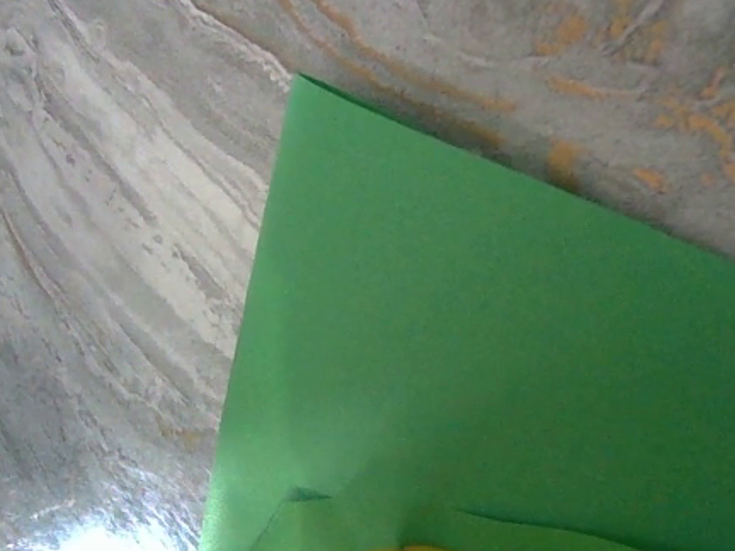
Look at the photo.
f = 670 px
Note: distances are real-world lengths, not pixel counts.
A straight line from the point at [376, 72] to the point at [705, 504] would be 6.0 centimeters long.
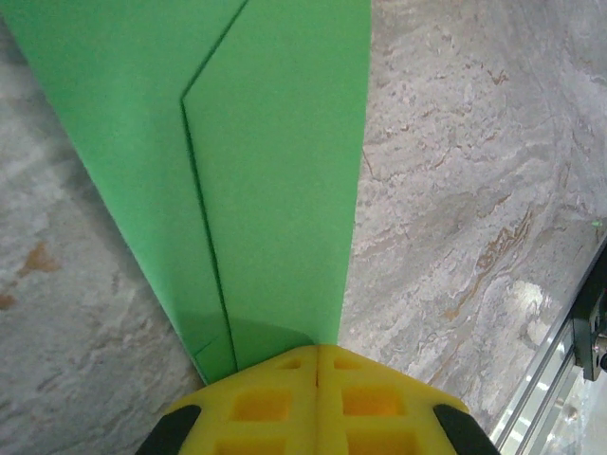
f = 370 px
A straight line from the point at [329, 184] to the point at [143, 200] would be 4.1 centimeters long.
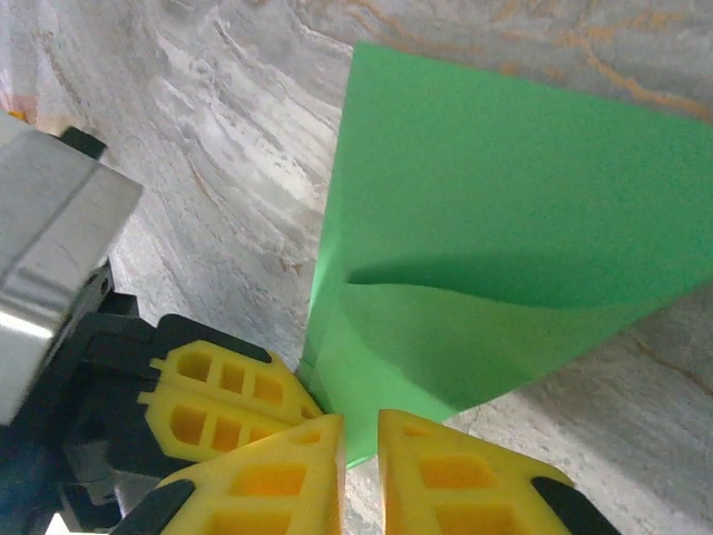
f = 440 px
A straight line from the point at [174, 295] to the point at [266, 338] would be 7.4 centimeters long.
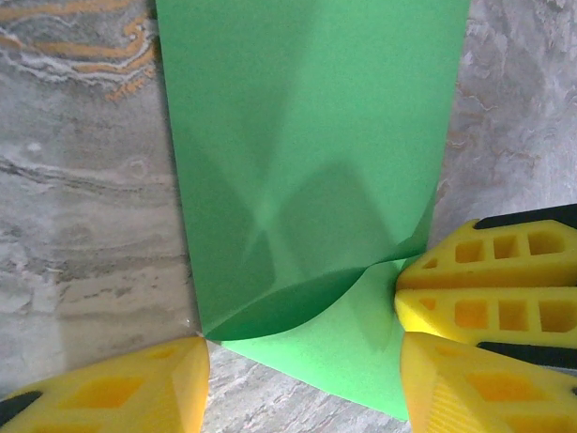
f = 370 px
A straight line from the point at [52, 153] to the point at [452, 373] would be 8.2 centimeters long.
